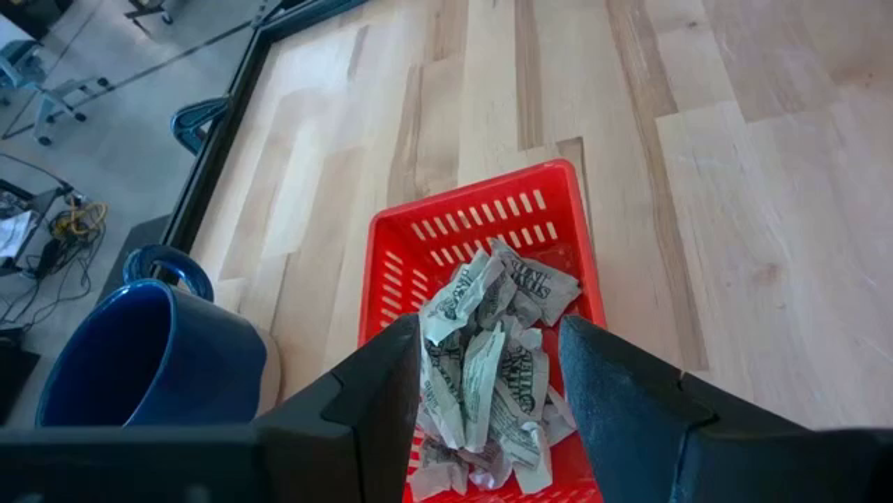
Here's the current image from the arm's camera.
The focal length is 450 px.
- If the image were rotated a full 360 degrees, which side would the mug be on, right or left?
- left
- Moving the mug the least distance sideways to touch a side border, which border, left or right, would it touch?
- left
